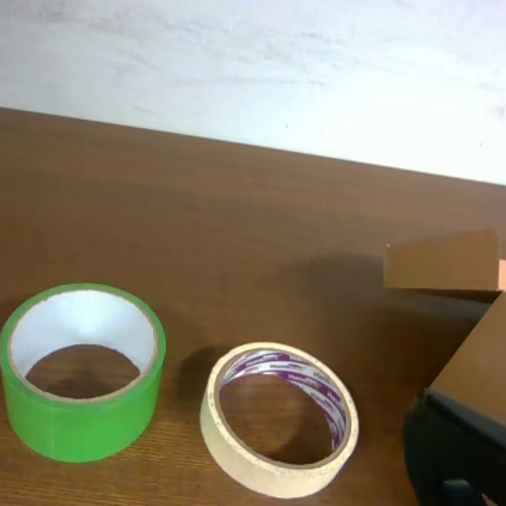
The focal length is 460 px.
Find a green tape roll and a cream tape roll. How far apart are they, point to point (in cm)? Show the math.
Green tape roll: at (85, 408), depth ≈ 21.6 cm
Cream tape roll: at (260, 471), depth ≈ 23.4 cm
Gap across the image ≈ 9.4 cm
Depth gap = 23.4 - 21.6 = 1.8 cm
Total distance = sqrt(gap across the image^2 + depth gap^2) = sqrt(9.4^2 + 1.8^2) = 9.6 cm
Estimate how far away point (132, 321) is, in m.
0.280
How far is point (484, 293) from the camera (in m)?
0.276
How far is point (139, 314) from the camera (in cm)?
27.1
